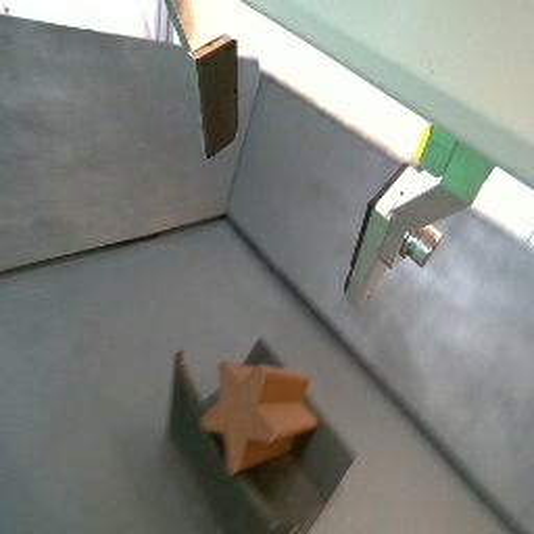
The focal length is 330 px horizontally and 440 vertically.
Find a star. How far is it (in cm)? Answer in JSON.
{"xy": [259, 416], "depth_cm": 20.4}
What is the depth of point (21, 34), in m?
0.36
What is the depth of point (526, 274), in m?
0.36
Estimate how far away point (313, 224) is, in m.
0.47
